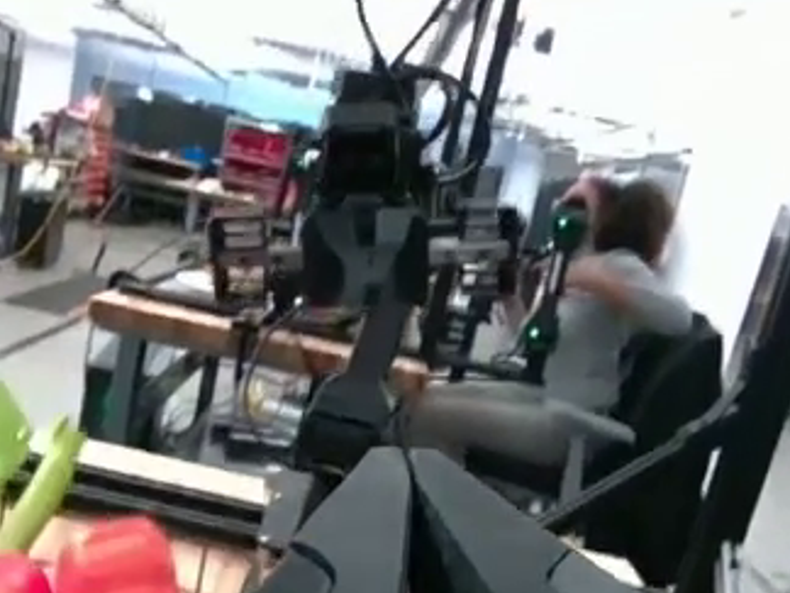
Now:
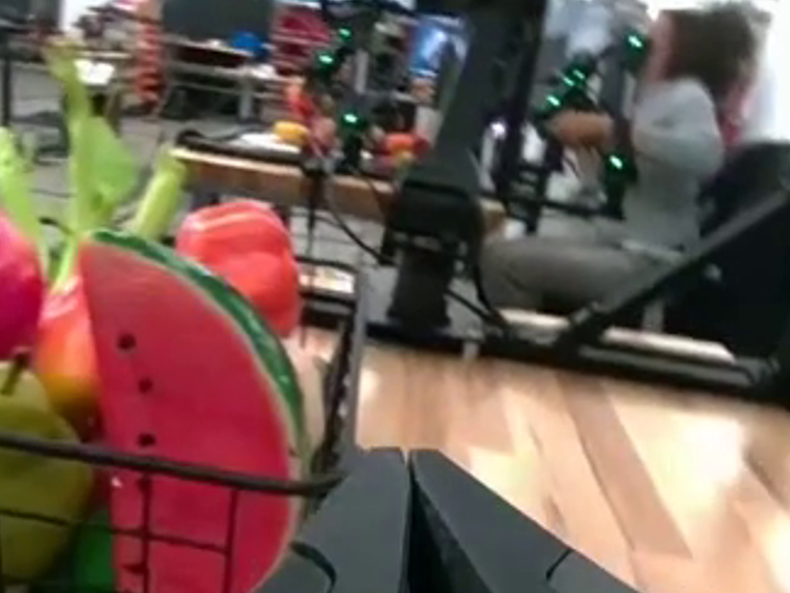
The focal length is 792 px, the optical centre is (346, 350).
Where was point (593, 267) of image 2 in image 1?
[515, 422]
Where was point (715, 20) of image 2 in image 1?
[630, 200]
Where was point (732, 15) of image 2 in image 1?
[646, 197]
